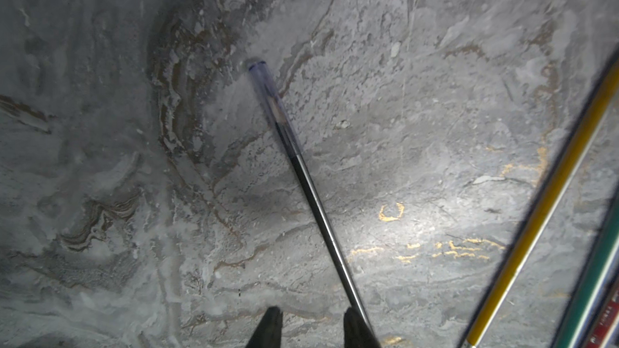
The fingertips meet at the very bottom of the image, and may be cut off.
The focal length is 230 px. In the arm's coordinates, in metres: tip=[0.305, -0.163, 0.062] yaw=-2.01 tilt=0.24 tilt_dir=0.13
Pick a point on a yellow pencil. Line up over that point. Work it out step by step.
Yellow pencil: pixel (582, 145)
Spot straight below the gripper: (325, 254)
Error right in the picture ≈ 0.123 m
Error up in the picture ≈ 0.065 m
Picture right, in the arm's axes = (cos(yaw), sin(yaw)) = (cos(-2.01), sin(-2.01)) = (-0.425, -0.905)
Picture up, in the arm's axes = (-sin(yaw), cos(yaw)) = (0.905, -0.425)
Move = error right × picture right + error up × picture up = 0.123 × (-0.425, -0.905) + 0.065 × (0.905, -0.425) = (0.007, -0.139) m
New position = tip + move = (0.305, -0.163) + (0.007, -0.139) = (0.312, -0.302) m
Length of the move = √(0.007² + (-0.139)²) = 0.139 m
Lined up before moving (within 0.02 m)? 0.139 ≥ 0.02, so no
